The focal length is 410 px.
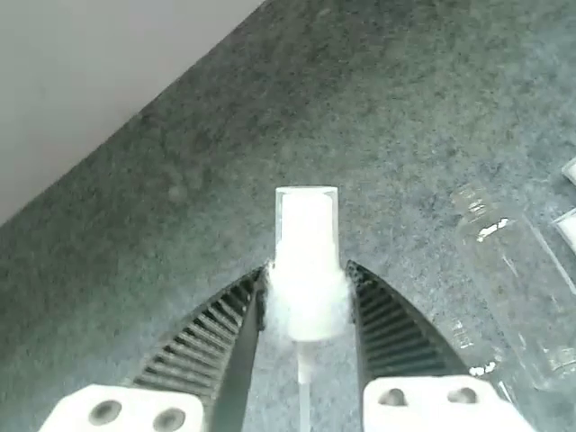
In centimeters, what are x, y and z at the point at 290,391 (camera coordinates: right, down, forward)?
(0.2, 11.6, 26.9)

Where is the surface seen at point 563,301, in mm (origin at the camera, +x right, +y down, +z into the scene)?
(155, 49, 228)

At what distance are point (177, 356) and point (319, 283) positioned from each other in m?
0.045

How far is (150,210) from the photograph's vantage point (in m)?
0.327

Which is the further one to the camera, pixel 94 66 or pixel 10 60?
pixel 94 66

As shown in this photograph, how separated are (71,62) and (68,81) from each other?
0.017 meters

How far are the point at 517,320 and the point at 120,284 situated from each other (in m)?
0.280

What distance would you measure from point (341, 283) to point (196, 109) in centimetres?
24.7

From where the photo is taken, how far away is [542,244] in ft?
0.774

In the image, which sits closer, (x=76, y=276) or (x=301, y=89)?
(x=301, y=89)

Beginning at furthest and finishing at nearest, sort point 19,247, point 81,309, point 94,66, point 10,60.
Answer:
point 19,247
point 81,309
point 94,66
point 10,60

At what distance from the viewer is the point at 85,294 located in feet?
1.095

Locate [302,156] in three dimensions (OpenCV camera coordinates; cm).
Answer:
(1.1, -4.2, 29.2)

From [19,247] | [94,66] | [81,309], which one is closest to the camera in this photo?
[94,66]

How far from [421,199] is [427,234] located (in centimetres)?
2.3

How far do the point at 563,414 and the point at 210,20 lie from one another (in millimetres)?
350

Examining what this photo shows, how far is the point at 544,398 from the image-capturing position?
225 mm

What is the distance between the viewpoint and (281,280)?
12.3cm

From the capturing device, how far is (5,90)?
274 millimetres

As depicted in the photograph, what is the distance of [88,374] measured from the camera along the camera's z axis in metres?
0.320

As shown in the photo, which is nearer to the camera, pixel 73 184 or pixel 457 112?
pixel 457 112

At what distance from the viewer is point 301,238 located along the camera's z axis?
0.406 ft

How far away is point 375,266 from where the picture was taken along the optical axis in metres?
0.264
